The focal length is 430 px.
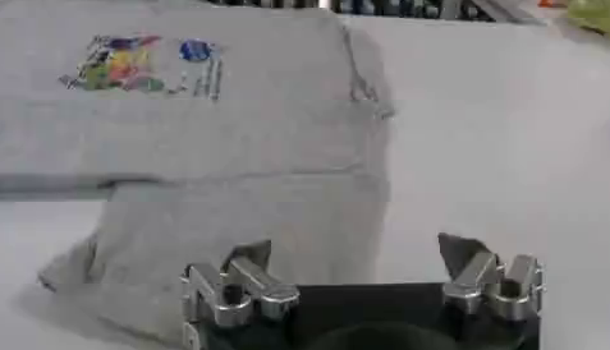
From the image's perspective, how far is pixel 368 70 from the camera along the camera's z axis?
0.485 meters

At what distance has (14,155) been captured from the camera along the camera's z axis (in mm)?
330

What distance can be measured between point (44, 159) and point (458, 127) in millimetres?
352

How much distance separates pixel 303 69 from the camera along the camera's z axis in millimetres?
477

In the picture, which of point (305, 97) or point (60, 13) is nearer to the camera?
point (305, 97)

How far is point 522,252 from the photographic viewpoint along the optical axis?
0.281 meters

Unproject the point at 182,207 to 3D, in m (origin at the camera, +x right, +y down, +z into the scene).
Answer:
(-0.083, 0.022, 0.301)

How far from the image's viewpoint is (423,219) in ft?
0.995

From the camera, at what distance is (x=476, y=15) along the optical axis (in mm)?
1376

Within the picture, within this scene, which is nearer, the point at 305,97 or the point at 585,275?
the point at 585,275

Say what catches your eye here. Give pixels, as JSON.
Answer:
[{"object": "sleeve", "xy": [242, 235]}]

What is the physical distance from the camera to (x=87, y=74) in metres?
0.436

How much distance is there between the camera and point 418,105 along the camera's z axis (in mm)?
432

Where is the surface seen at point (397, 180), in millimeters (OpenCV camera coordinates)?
(75, 5, 336)

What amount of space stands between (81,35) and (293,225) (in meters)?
0.387

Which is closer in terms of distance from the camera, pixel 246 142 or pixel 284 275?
pixel 284 275

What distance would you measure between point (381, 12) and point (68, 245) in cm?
130.5

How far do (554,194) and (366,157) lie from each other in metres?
0.159
